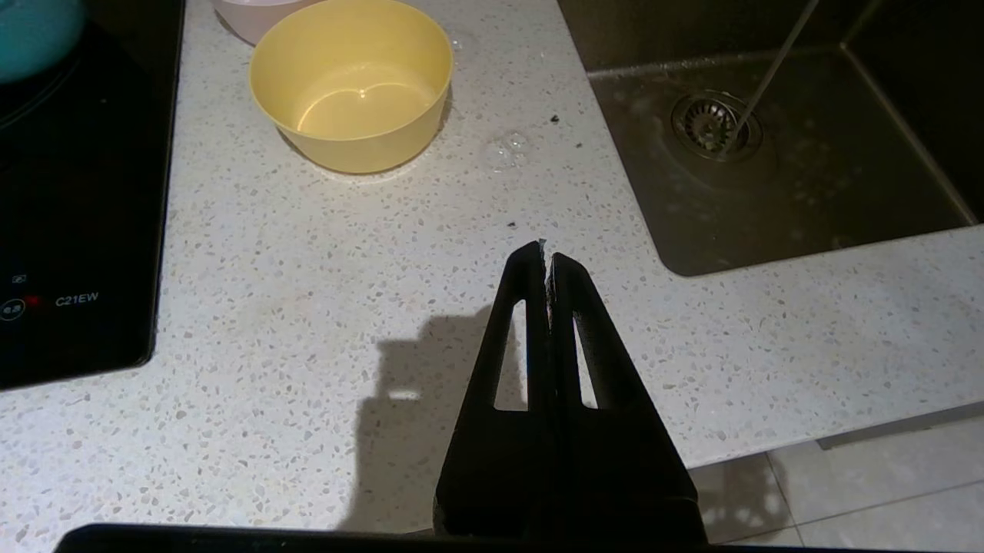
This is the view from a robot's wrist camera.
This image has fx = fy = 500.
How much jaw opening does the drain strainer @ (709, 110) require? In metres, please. About 0.115 metres, judging by the image.
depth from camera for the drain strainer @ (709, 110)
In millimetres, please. I'd estimate 658 millimetres.
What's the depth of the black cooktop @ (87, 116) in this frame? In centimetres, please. About 33.3 centimetres from the camera.
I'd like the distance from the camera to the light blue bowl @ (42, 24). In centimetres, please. Approximately 33.1 centimetres.
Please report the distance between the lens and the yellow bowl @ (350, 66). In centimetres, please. The yellow bowl @ (350, 66) sits about 36.5 centimetres away.
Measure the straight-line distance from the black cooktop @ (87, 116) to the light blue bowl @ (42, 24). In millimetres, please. Best guess: 66 millimetres.
